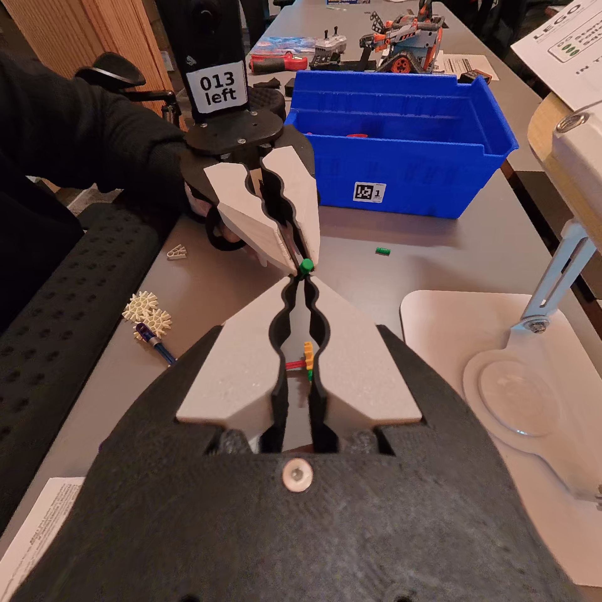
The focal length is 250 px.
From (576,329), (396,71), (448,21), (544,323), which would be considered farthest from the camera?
(448,21)

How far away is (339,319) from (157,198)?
14.08 inches

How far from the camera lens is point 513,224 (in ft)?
1.136

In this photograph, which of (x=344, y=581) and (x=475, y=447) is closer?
(x=344, y=581)

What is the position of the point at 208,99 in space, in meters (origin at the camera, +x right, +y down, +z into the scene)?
(-0.068, -0.149, 0.187)

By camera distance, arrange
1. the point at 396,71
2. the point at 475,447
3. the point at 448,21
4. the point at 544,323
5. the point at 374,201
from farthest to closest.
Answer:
the point at 448,21 → the point at 396,71 → the point at 374,201 → the point at 544,323 → the point at 475,447

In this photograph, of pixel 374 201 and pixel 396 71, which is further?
pixel 396 71

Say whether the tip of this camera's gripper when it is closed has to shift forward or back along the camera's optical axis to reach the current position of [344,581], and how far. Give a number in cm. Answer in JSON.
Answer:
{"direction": "back", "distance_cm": 11.5}

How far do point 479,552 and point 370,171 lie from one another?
0.345m

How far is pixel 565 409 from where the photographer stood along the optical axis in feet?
0.701

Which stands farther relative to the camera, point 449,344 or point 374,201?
point 374,201

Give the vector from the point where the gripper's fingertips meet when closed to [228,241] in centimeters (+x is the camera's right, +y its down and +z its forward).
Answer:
(-5.4, -2.9, 3.5)

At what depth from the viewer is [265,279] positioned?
306 millimetres

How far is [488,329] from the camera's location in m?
0.259

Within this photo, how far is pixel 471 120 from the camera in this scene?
369 mm

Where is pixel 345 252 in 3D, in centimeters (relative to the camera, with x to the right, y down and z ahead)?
(5.8, -6.3, 32.8)

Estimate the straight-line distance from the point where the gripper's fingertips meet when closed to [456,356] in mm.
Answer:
189

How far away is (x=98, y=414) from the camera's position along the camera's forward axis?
22.7 cm

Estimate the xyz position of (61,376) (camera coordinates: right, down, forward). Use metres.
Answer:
(-0.217, 0.068, 0.229)

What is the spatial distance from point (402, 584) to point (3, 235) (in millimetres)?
417

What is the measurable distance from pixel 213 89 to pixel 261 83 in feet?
1.975

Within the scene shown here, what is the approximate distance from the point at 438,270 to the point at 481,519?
30.6 centimetres

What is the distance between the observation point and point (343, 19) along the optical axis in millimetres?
1078

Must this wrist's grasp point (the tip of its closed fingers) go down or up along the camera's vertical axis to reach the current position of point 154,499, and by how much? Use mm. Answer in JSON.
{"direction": "down", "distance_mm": 51}

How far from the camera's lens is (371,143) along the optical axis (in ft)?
0.930

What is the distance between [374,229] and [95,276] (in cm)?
34.8

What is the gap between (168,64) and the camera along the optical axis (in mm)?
2197
